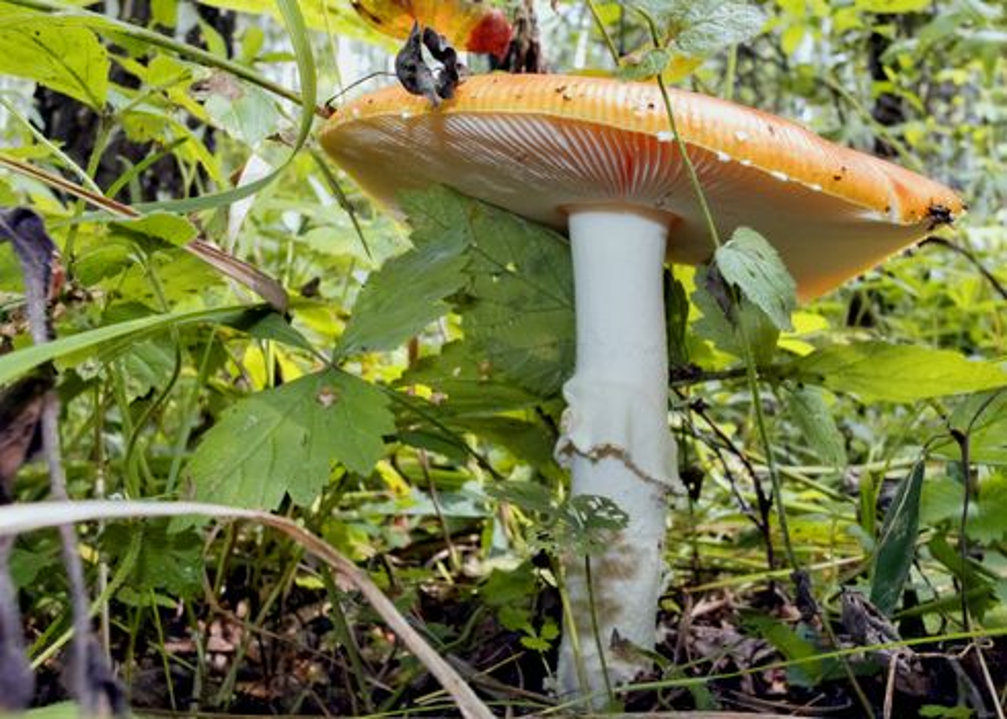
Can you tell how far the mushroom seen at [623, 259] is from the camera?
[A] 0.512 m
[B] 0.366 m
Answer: [B] 0.366 m
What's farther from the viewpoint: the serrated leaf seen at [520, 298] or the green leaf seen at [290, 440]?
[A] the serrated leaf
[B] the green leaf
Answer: [A] the serrated leaf
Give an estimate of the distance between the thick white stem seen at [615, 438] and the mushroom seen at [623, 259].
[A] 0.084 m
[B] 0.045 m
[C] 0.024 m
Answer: [B] 0.045 m
